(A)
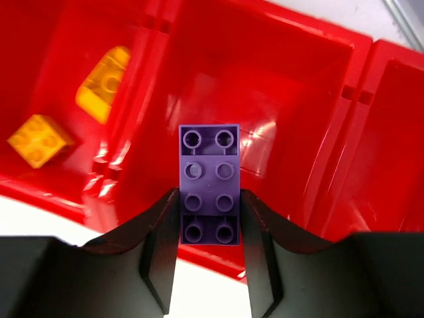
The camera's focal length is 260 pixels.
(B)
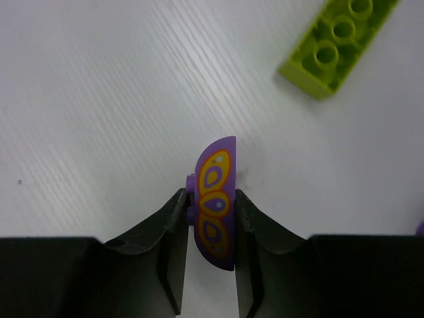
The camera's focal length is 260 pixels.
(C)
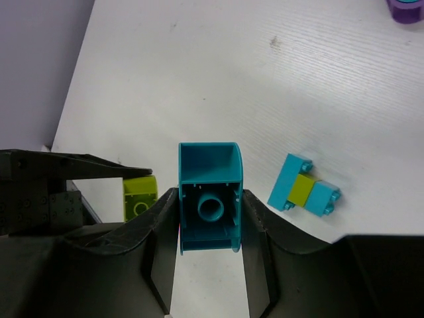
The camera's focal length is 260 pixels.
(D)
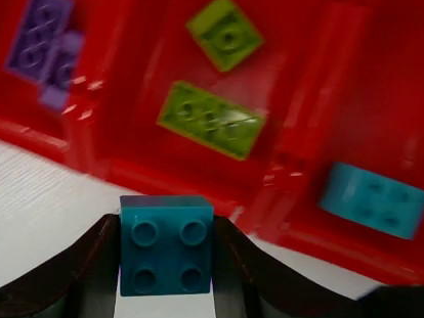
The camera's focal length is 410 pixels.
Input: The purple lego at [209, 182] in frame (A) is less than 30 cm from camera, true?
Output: Yes
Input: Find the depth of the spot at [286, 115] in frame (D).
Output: 21.7 cm
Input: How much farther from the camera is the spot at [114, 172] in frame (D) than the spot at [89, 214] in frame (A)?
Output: 9.1 cm
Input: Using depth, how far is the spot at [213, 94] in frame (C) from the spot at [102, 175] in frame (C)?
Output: 21.2 cm
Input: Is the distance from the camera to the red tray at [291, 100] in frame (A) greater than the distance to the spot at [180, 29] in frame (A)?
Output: Yes
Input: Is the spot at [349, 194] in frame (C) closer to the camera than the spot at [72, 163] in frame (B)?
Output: No
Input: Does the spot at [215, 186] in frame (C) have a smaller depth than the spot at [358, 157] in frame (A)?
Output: Yes
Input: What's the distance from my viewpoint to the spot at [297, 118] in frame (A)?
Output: 20.9 cm
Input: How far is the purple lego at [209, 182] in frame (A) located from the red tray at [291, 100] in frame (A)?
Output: 12.6 cm
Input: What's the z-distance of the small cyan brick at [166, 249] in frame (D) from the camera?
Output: 13.4 cm
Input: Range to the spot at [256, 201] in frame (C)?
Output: 11.9 cm
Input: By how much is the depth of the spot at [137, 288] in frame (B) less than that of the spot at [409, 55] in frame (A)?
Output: 8.9 cm
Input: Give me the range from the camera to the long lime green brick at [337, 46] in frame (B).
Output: 13.6 cm
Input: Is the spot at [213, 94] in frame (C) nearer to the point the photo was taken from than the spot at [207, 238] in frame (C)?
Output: No
